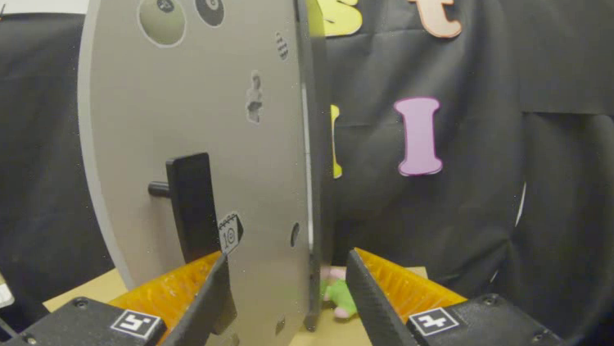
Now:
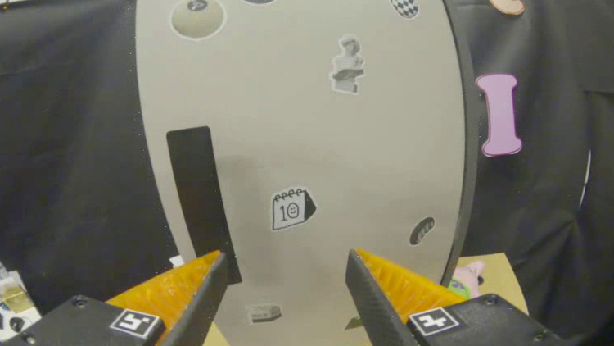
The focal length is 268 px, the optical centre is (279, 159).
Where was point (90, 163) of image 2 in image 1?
[61, 163]
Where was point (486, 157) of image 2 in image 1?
[403, 177]
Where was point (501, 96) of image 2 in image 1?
[421, 119]
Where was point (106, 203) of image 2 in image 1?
[72, 199]
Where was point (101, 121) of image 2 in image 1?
[73, 128]
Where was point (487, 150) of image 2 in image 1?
[403, 170]
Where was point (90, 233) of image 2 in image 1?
[57, 223]
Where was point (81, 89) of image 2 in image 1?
[58, 99]
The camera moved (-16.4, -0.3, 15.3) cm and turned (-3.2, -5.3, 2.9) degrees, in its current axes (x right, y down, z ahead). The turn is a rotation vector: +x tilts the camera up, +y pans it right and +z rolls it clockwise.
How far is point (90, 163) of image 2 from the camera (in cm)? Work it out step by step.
Match in image 1: (61, 163)
Lens distortion: too large to triangulate
Estimated depth ~ 86.8 cm
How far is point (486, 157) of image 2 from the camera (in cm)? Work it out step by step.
Match in image 1: (403, 177)
Lens distortion: too large to triangulate
Estimated depth ~ 75.8 cm
